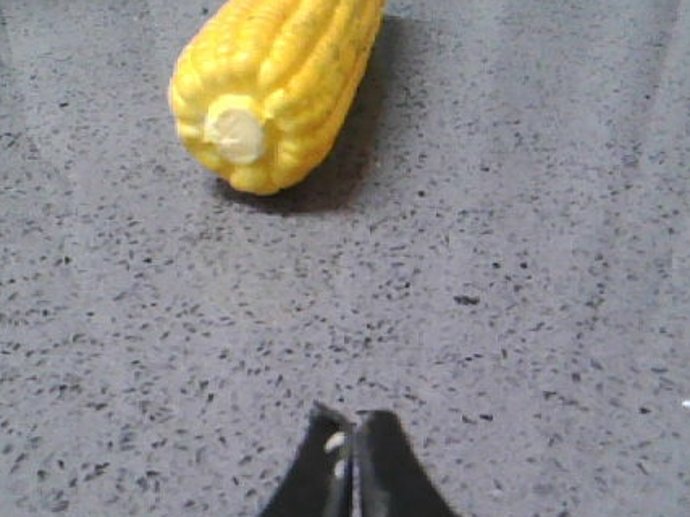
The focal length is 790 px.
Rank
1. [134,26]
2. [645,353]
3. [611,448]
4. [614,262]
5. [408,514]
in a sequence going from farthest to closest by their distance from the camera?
[134,26], [614,262], [645,353], [611,448], [408,514]

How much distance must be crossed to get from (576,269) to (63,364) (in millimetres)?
133

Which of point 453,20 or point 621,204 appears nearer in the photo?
point 621,204

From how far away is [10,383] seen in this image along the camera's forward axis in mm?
180

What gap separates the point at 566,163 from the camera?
258mm

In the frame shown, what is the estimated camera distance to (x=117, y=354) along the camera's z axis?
0.187 meters

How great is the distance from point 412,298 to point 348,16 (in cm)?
10.0

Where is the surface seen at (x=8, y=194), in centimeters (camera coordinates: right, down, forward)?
(-10.0, -1.9, 23.8)

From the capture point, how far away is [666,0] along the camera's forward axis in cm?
37.5

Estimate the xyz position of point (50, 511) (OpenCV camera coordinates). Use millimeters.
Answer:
(-57, 49, 155)

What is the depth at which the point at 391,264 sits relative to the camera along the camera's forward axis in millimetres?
216

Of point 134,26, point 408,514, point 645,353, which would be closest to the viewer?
point 408,514

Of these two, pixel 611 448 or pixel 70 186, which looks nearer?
pixel 611 448

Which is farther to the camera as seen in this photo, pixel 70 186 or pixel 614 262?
pixel 70 186

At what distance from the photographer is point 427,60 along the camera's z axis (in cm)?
31.9

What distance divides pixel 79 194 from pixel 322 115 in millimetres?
78

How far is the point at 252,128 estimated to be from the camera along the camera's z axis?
212 mm

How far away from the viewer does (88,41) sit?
326mm

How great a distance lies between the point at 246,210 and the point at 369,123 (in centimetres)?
6.6

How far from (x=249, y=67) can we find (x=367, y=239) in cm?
5.7

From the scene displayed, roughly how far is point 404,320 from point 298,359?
1.16 inches

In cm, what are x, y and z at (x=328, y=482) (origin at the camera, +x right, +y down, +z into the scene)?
(-0.2, 2.6, 9.1)

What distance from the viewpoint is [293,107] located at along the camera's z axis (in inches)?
8.25
